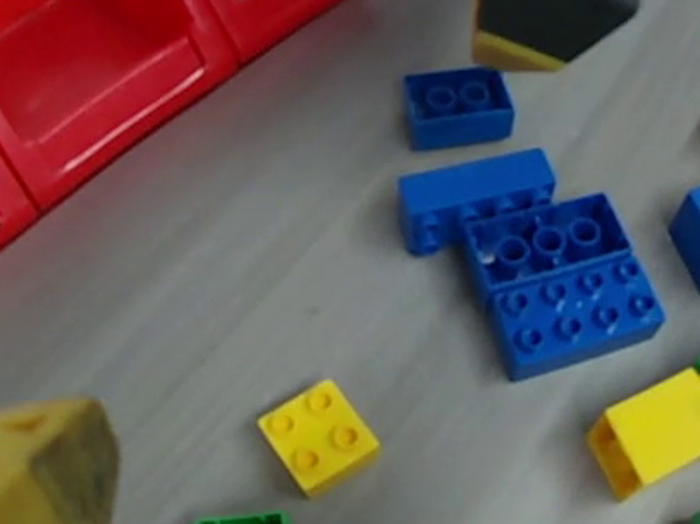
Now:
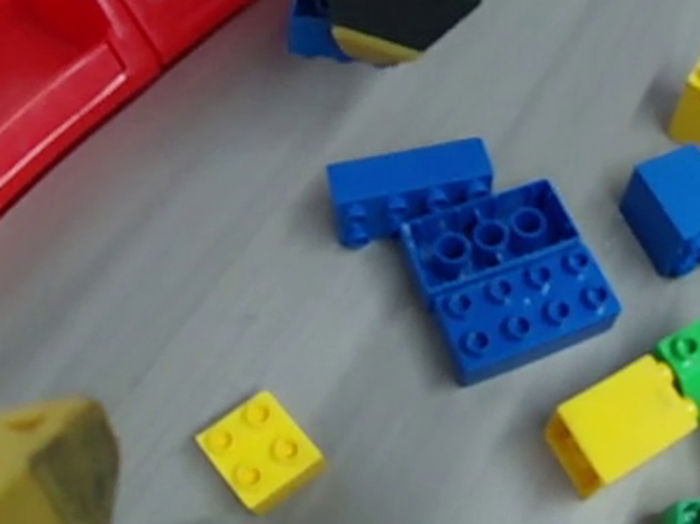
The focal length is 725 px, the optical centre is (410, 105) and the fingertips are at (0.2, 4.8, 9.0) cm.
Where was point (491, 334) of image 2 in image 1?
[544, 332]
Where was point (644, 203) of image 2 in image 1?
[693, 226]
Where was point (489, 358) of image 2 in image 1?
[541, 355]
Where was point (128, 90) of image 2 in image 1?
[205, 84]
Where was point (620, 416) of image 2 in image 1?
[660, 422]
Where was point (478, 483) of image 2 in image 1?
[524, 478]
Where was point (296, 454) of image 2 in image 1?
[355, 441]
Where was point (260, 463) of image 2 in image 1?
[319, 448]
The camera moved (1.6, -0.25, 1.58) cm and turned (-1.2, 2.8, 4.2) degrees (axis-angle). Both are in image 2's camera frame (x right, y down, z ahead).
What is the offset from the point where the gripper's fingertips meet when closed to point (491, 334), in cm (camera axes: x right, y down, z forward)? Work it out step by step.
In image 1: (544, 332)
Lens distortion: too large to triangulate
Depth by eye ≈ 24.5 cm
Right of the camera ≈ 2.8 cm
Down from the camera ≈ 8.1 cm
Offset = (right, down, depth) − fingertips = (2.8, 8.1, 24.5) − (0.2, 4.8, 9.0) = (2.6, 3.3, 15.5) cm
Between the fingers? no
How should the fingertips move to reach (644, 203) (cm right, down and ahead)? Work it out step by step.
In image 1: (693, 226)
Lens distortion: too large to triangulate
Depth by eye ≈ 27.8 cm
Right of the camera ≈ 9.4 cm
Down from the camera ≈ 3.9 cm
Offset = (right, down, depth) − fingertips = (9.4, 3.9, 27.8) − (0.2, 4.8, 9.0) = (9.2, -0.9, 18.8) cm
Between the fingers? no
